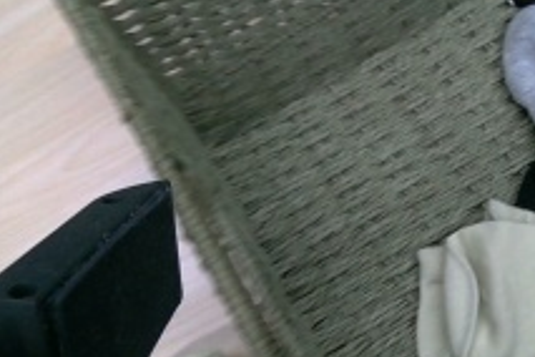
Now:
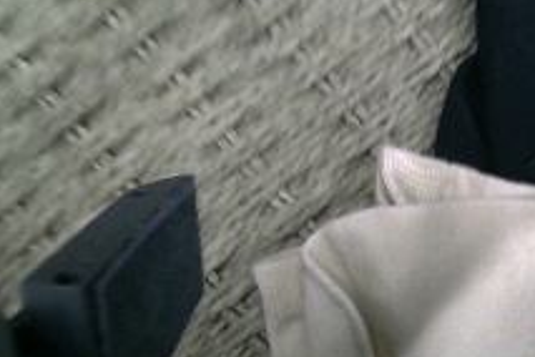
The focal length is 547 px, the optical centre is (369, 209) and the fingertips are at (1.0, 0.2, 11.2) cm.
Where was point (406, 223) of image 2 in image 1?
[500, 233]
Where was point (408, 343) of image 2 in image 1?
[497, 296]
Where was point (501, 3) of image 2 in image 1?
out of view
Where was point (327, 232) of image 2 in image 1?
[461, 233]
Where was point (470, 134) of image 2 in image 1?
[534, 198]
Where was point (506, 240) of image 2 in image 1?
out of view
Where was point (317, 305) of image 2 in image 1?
[452, 272]
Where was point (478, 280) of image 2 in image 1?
out of view
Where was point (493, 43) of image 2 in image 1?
out of view
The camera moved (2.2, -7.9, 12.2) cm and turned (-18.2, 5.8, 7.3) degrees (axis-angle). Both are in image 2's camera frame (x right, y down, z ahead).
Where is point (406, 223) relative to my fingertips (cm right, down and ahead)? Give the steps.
In image 1: (500, 233)
Lens distortion: small
Without the rotation = (500, 233) rotated by (18.2, -5.8, -7.3) degrees = (437, 43)
Shift in y = 43 - 223 = -180 px
Pixels from centre = 43 - 209 = -166 px
Depth = (focal length × move down - pixels from centre × move ahead) / shift = (547 × (-7.9) - (-166) × 12.2) / (-180) = (-4321.3 - (-2025.2)) / (-180) = -2296.1 / (-180) = 12.8 cm
Right of the camera = (x - centre x) × depth / focal length = (406 - 369) × 12.8 / 547 = 0.9 cm
Down from the camera = (y - centre y) × depth / focal length = (223 - 209) × 12.8 / 547 = 0.3 cm
Offset = (right, down, depth) - fingertips = (0.9, 0.3, 12.8) - (1.0, 0.2, 11.2) = (-0.1, 0.1, 1.6) cm
Between the fingers? maybe
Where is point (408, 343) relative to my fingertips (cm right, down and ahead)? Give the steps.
In image 1: (497, 296)
Lens distortion: small
Without the rotation = (497, 296) rotated by (18.2, -5.8, -7.3) degrees = (439, 108)
Shift in y = 108 - 343 = -235 px
Pixels from centre = 108 - 209 = -101 px
Depth = (focal length × move down - pixels from centre × move ahead) / shift = (547 × (-7.9) - (-101) × 12.2) / (-235) = (-4321.3 - (-1232.2)) / (-235) = -3089.1 / (-235) = 13.1 cm
Right of the camera = (x - centre x) × depth / focal length = (408 - 369) × 13.1 / 547 = 0.9 cm
Down from the camera = (y - centre y) × depth / focal length = (343 - 209) × 13.1 / 547 = 3.2 cm
Offset = (right, down, depth) - fingertips = (0.9, 3.2, 13.1) - (1.0, 0.2, 11.2) = (-0.1, 3.0, 1.9) cm
Between the fingers? no
